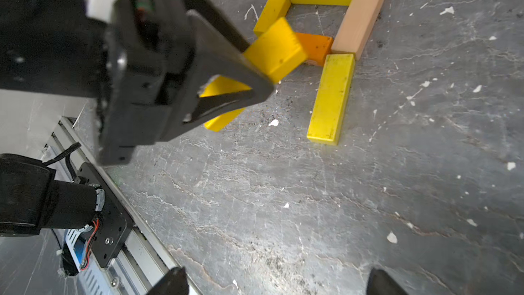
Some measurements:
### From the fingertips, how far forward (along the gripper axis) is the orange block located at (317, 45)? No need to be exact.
Looks like 23 centimeters.

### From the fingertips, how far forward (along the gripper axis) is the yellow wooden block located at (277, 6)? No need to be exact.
Looks like 30 centimeters.

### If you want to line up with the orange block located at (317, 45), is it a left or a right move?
Right, no doubt.

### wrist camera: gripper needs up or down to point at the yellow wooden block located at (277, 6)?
Up from the camera's view.

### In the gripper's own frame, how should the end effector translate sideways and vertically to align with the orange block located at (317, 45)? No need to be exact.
It's 4 centimeters right and 6 centimeters up in the gripper's frame.

